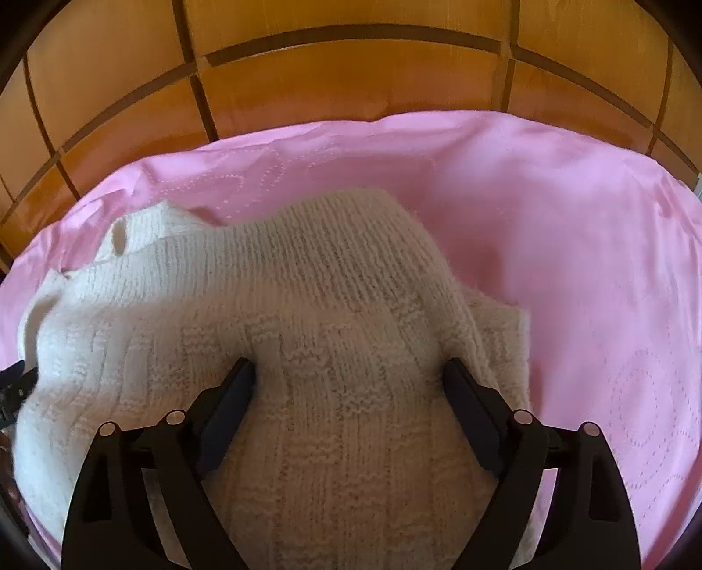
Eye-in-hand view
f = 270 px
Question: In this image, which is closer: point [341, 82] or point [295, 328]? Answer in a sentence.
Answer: Point [295, 328] is nearer the lens.

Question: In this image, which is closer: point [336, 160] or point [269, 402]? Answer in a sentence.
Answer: Point [269, 402] is nearer the lens.

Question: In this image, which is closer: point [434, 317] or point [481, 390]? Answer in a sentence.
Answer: Point [481, 390] is nearer the lens.

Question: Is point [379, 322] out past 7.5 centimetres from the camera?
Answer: yep

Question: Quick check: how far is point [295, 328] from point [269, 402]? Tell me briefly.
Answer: ~3.3 centimetres

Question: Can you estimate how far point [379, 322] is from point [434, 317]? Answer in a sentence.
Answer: I'd say 2.3 centimetres.

